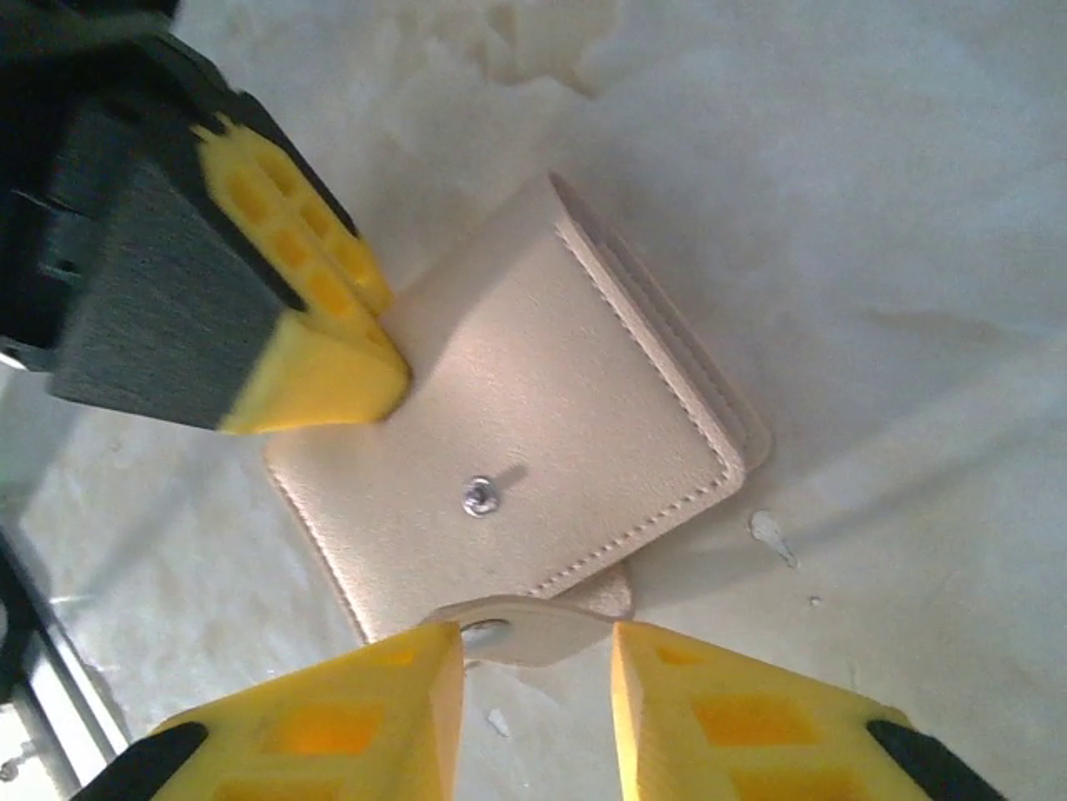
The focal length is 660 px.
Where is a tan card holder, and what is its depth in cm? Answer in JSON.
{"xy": [564, 391], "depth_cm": 12.9}
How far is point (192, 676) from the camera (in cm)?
23.2
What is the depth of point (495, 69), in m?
0.17
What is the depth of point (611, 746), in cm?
14.1
